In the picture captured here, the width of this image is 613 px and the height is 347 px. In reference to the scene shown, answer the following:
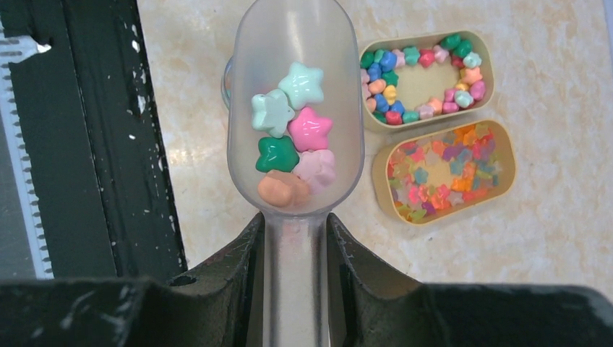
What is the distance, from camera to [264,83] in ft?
0.395

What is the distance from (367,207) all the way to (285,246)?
28.7 centimetres

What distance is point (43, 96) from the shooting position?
298mm

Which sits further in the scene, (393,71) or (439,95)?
(439,95)

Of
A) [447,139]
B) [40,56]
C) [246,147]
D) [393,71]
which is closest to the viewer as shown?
[246,147]

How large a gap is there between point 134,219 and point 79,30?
0.197 meters

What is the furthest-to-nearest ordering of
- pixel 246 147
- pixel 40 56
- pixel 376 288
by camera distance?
pixel 40 56
pixel 246 147
pixel 376 288

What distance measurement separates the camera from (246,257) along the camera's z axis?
90 millimetres

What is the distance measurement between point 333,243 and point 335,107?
53mm

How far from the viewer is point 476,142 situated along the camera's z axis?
41.6cm

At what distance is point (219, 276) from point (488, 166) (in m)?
0.436

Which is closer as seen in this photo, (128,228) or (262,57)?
(262,57)

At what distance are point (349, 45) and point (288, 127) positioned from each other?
42mm

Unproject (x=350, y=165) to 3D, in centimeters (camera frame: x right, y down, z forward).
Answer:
(1.7, -0.4, 12.2)

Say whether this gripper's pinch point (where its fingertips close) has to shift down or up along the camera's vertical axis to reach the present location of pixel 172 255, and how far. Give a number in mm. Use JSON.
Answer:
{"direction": "down", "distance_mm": 64}

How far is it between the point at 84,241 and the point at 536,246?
0.589 meters

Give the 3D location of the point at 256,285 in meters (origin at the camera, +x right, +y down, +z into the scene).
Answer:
(-0.015, 0.032, 0.091)

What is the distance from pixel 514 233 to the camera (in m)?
0.456

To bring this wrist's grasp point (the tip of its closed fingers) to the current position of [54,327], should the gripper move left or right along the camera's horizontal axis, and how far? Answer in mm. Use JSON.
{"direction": "left", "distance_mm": 21}

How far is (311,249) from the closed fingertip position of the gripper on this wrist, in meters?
0.031

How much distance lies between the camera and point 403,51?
1.299ft

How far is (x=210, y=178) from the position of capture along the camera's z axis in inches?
13.55

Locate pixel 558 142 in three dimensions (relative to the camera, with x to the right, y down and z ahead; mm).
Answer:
(392, -52, 481)

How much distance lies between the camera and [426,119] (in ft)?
1.256

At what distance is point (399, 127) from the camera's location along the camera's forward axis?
36.0 centimetres

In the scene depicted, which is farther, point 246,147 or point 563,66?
point 563,66

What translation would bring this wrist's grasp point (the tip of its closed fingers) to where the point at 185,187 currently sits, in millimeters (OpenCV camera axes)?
(-127, -8, 188)
